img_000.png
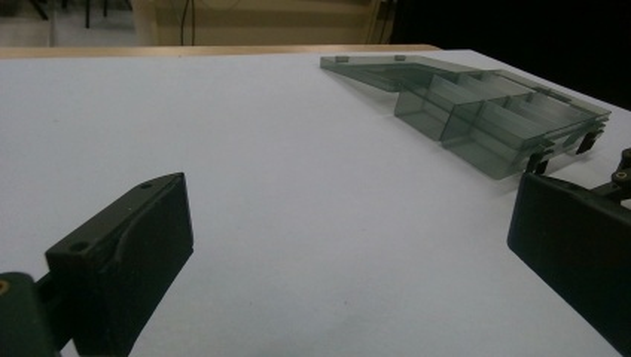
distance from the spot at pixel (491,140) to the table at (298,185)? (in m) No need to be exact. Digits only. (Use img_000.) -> 0.16
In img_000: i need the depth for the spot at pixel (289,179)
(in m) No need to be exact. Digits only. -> 0.23
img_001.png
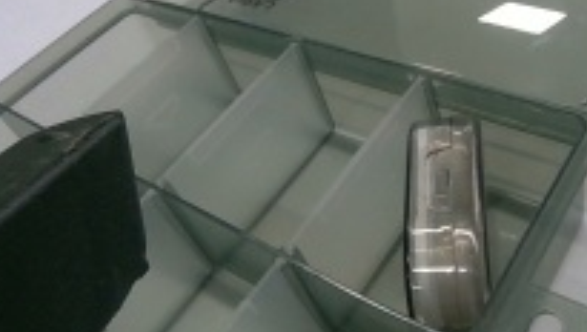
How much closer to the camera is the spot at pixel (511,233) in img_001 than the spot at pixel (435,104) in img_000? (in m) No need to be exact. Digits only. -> 0.12
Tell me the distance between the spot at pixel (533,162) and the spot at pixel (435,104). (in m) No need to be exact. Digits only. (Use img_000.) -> 0.09
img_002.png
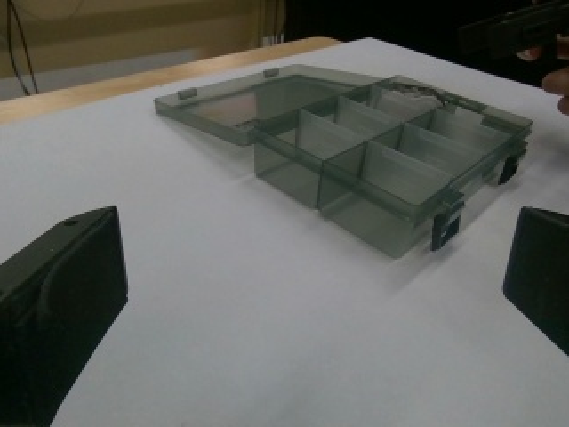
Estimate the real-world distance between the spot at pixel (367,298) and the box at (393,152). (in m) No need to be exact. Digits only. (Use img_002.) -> 0.10
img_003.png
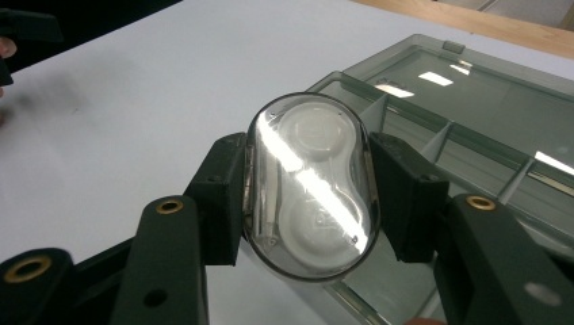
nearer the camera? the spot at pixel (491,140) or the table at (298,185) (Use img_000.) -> table at (298,185)
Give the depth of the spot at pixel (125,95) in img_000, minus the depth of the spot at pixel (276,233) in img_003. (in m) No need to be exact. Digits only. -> 0.19
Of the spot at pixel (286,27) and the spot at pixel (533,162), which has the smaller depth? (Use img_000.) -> spot at pixel (533,162)
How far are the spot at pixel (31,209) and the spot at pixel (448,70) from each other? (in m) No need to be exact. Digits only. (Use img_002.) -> 0.53
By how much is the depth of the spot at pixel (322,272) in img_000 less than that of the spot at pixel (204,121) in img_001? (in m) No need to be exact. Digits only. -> 0.08
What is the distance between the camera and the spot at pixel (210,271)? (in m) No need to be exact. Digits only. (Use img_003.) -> 0.19
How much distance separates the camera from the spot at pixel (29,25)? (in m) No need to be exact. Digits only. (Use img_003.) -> 0.28
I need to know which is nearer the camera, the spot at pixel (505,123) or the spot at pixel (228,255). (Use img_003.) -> spot at pixel (228,255)
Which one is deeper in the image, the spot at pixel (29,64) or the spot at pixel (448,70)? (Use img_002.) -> spot at pixel (29,64)
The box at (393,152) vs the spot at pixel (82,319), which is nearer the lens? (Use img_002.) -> spot at pixel (82,319)
